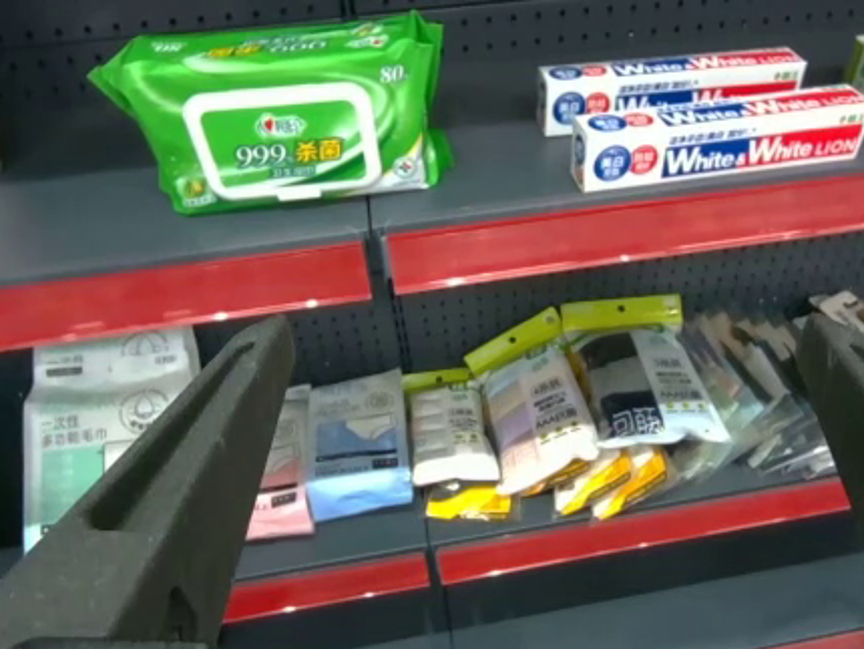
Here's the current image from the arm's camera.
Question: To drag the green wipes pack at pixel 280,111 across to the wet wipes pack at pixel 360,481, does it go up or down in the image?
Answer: down

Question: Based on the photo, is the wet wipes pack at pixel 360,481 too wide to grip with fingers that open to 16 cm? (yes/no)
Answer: No

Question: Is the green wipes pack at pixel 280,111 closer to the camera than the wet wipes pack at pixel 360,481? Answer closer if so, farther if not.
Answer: closer

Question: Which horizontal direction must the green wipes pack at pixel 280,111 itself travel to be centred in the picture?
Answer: right

